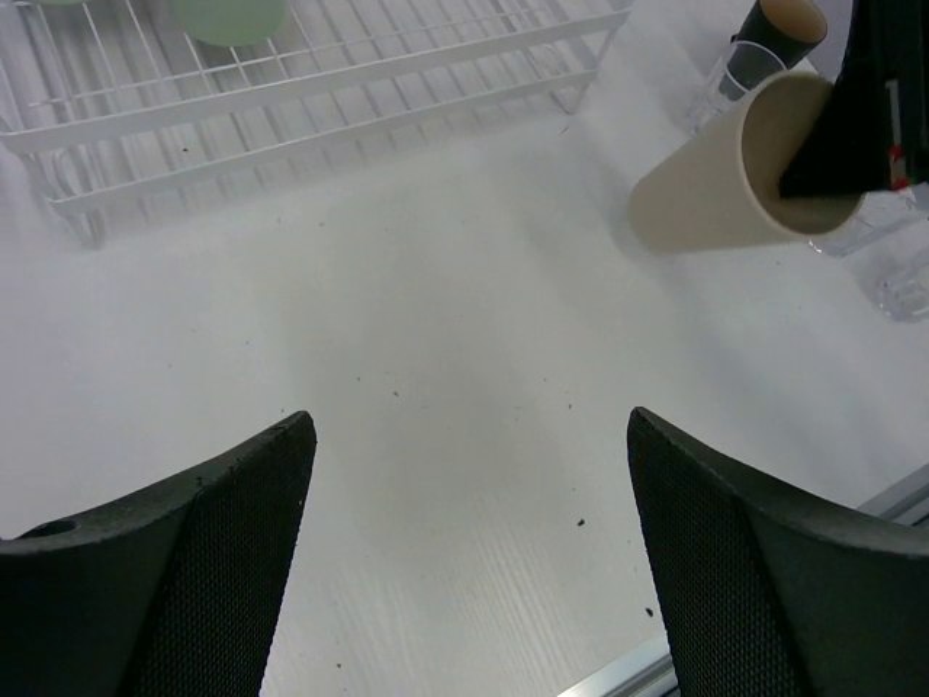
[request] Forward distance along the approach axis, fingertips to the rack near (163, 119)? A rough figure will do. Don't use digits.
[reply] Twenty-one centimetres
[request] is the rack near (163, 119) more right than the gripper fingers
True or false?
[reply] False
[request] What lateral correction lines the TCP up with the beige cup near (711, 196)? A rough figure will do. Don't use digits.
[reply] Right thirteen centimetres
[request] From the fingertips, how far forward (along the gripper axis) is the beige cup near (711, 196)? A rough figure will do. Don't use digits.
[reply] Eighteen centimetres
